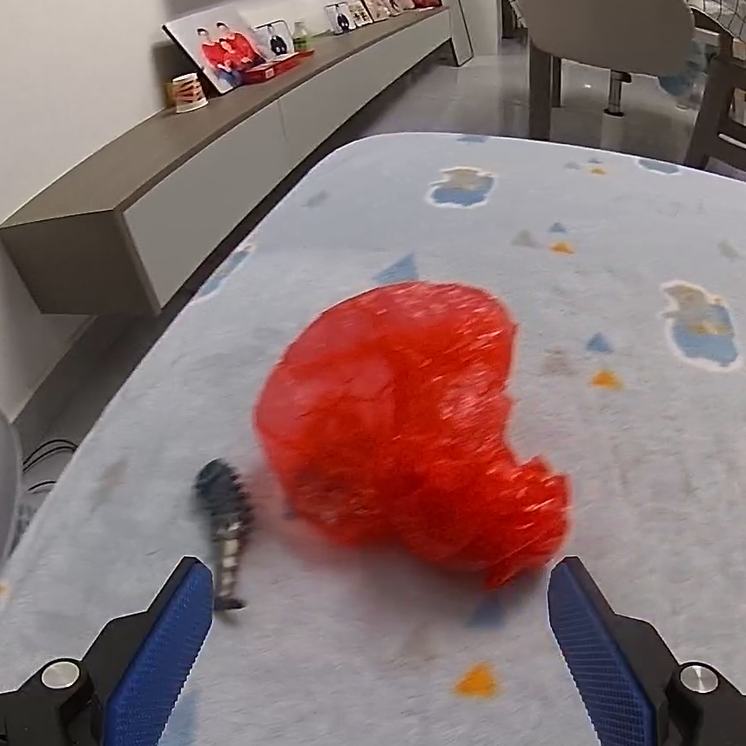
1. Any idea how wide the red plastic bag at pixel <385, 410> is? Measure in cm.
10.0 cm.
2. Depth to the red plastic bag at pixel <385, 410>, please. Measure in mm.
201 mm.
